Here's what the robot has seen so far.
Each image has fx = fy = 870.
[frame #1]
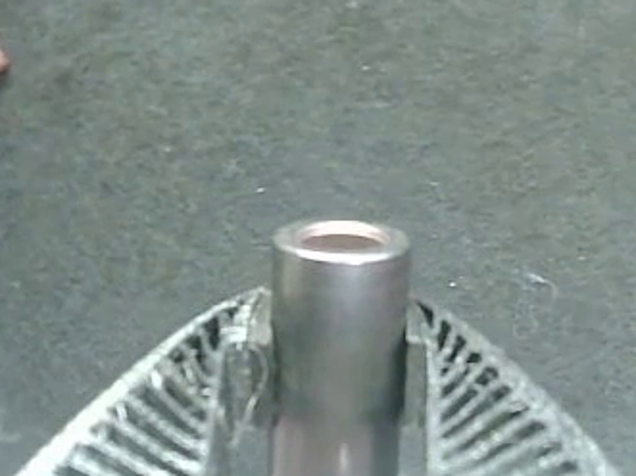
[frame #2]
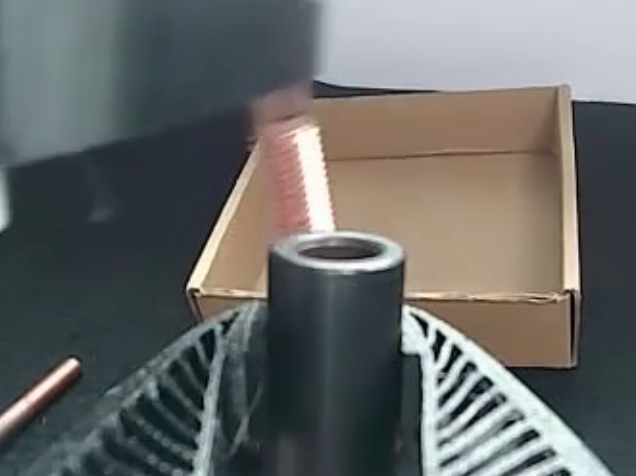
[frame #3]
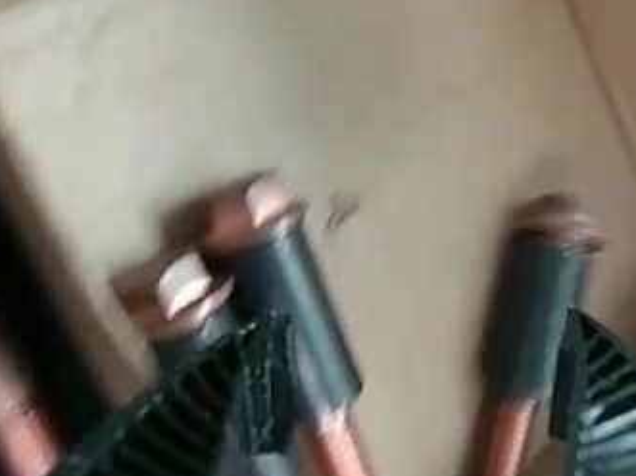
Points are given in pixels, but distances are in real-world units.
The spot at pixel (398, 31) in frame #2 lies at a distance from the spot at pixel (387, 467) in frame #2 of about 44.2 cm.
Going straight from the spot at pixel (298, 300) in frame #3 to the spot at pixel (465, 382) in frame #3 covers 7.5 cm.
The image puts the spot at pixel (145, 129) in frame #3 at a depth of 18.4 cm.
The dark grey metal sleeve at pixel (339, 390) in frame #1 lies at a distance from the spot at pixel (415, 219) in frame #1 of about 11.5 cm.
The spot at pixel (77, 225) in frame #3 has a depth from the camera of 17.5 cm.
